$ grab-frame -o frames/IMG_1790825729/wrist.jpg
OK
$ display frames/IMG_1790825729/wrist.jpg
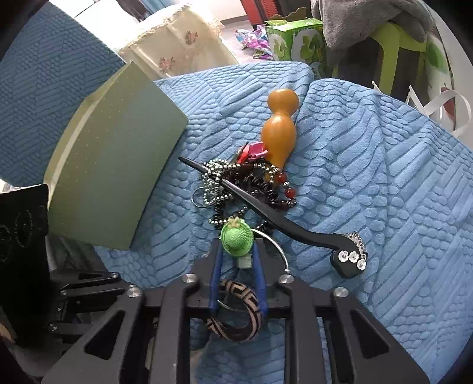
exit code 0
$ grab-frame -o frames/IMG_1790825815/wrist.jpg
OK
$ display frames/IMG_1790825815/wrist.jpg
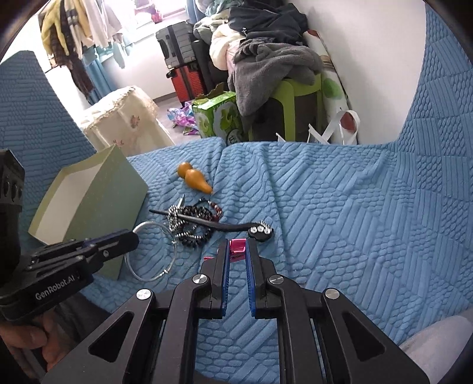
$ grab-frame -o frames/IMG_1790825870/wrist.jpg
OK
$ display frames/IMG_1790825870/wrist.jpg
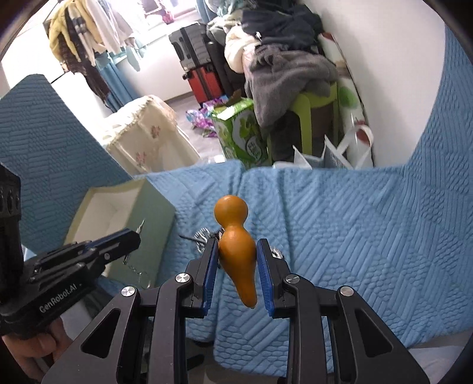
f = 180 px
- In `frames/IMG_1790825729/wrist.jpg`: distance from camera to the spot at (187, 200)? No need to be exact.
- 0.17 metres.
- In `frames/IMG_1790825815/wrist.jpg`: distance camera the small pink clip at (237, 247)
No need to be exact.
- 0.12 metres.
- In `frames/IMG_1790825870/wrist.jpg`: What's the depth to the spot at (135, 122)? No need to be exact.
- 0.56 metres.
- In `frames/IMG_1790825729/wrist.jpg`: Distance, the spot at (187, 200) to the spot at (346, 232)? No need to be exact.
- 0.14 metres.
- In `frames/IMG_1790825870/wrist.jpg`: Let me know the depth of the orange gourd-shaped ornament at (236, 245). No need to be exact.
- 0.12 metres.
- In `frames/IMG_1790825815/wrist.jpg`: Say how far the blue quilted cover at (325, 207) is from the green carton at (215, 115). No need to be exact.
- 0.59 metres.
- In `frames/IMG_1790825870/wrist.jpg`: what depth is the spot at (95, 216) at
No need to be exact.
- 0.37 metres.
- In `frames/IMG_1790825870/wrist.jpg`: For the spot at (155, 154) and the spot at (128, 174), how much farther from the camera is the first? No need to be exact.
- 0.18 metres.
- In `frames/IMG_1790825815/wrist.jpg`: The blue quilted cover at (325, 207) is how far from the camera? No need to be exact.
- 0.22 metres.
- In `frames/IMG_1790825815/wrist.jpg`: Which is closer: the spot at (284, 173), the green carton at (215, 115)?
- The spot at (284, 173).
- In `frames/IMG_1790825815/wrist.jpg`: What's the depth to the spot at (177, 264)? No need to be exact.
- 0.21 metres.
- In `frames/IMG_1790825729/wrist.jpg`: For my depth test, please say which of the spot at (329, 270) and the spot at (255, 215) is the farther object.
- The spot at (255, 215).
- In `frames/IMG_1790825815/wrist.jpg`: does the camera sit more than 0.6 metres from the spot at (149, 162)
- Nope.
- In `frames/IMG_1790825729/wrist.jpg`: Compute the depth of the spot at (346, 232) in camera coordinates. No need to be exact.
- 0.11 metres.
